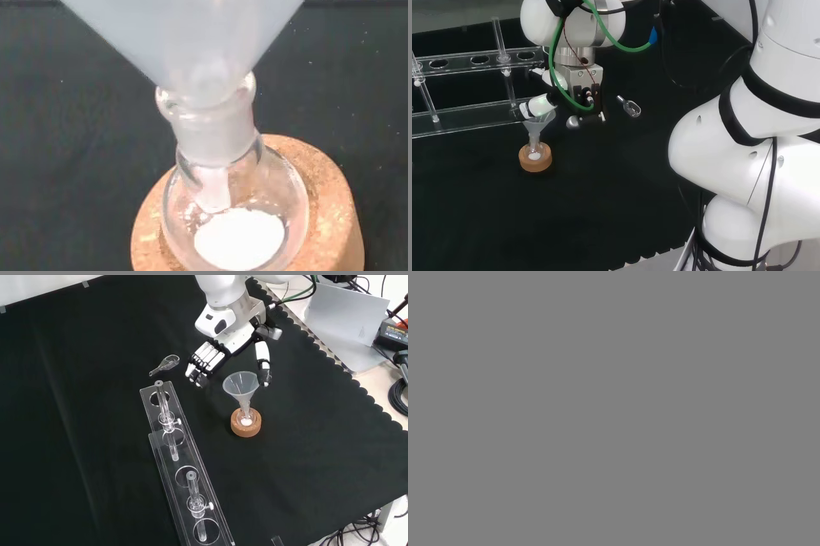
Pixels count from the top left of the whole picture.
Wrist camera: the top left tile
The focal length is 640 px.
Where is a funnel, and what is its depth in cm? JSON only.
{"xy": [180, 14], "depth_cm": 11.3}
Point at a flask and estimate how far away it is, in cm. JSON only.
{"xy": [230, 214], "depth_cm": 20.5}
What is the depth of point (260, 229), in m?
0.21
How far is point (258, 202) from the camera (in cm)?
20.5
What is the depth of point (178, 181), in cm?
20.7
